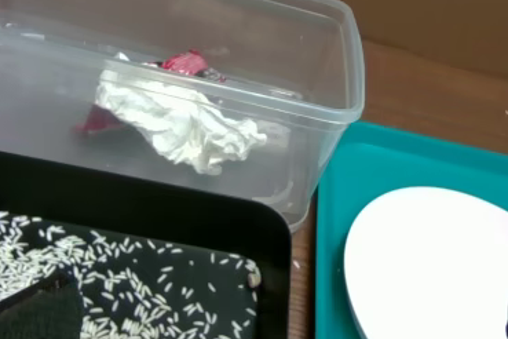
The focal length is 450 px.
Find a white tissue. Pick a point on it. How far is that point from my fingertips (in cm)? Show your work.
Where the fingertips would meet: pixel (292, 298), depth ≈ 9.5 cm
White tissue: pixel (193, 137), depth ≈ 27.4 cm
Ahead = object depth - fingertip depth = 27.4 - 9.5 = 17.9 cm
Right of the fingertips ≈ -6.2 cm
Down from the fingertips ≈ -3.6 cm
Total distance = √(ahead² + right² + down²) = √(17.9² + (-6.2)² + (-3.6)²) = 19.3 cm
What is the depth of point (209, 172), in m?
0.287
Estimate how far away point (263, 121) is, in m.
0.257
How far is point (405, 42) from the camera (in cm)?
61.0
